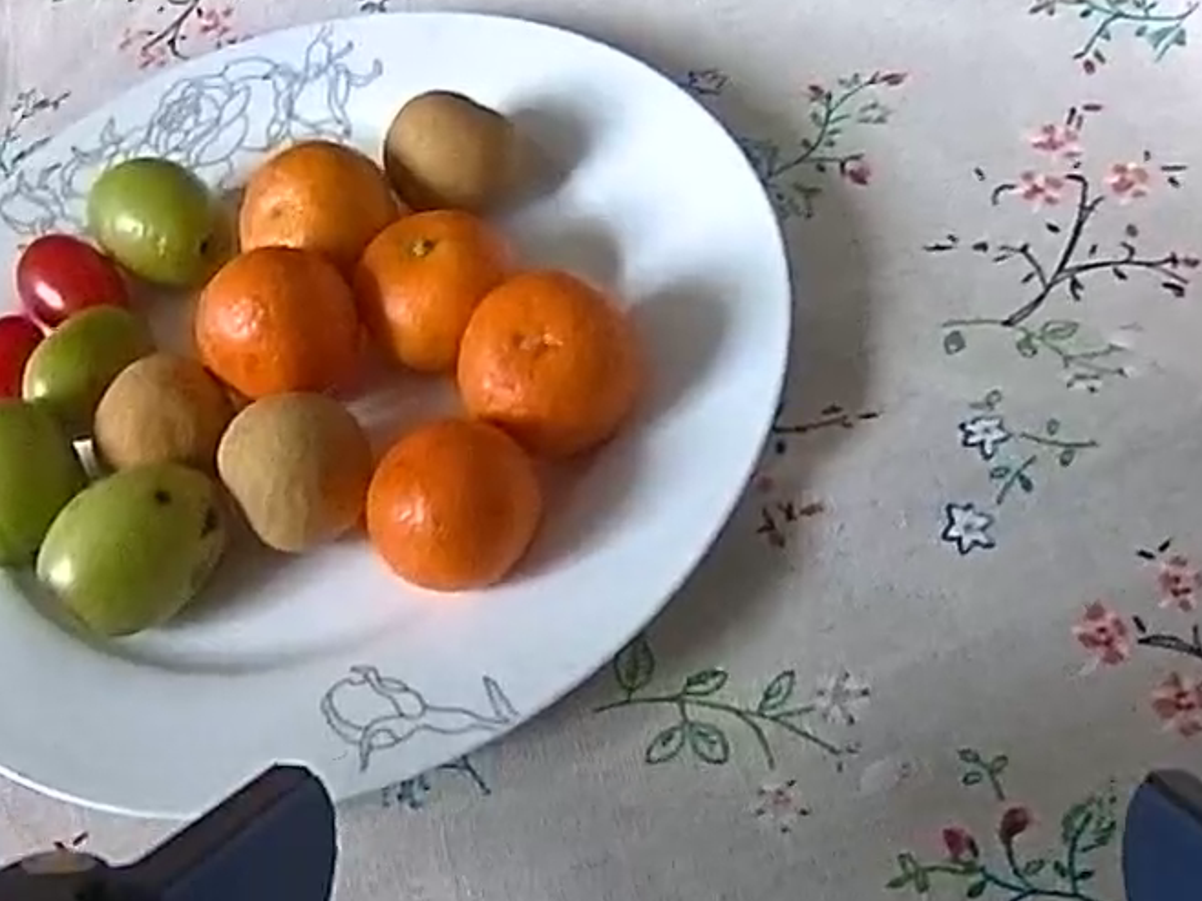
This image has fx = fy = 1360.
Shooting from very close at one fixed distance, which of the white plate at (313,660) or the small orange at (455,496) would need more photos stitched together to cover all of it?
[A] the small orange
[B] the white plate
-> B
If only the left half of the picture were blacked out, would the green fruit at (141,536) be mostly blacked out too?
[A] no
[B] yes
-> B
Held at the same distance in front of a wrist camera, which would block more of the view, the white plate at (313,660) or the small orange at (455,496)?
[A] the white plate
[B] the small orange
-> A
From the camera's view, which of the two is not the rightmost: the small orange at (455,496) or the green fruit at (141,536)?
[A] the small orange
[B] the green fruit
-> B
